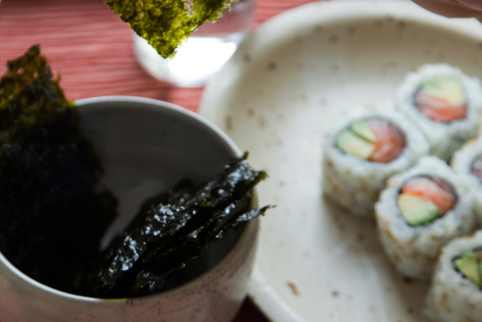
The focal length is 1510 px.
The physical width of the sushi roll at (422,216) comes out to 40 millimetres.
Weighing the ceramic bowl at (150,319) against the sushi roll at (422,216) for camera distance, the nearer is the ceramic bowl.
